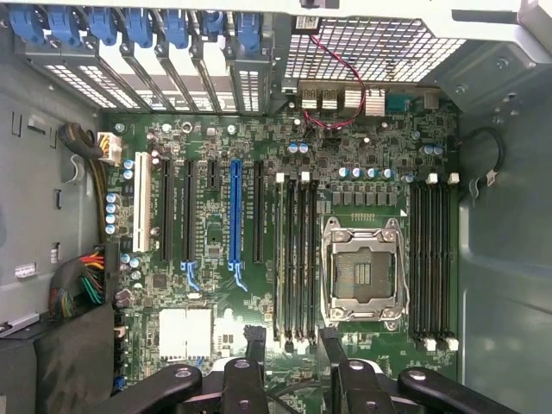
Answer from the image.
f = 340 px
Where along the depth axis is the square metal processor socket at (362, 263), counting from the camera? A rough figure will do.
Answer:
Depth: 309 mm.
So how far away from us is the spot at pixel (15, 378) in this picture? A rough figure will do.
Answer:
I'd say 174 mm.
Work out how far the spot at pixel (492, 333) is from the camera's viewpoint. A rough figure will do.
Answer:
Its depth is about 271 mm.
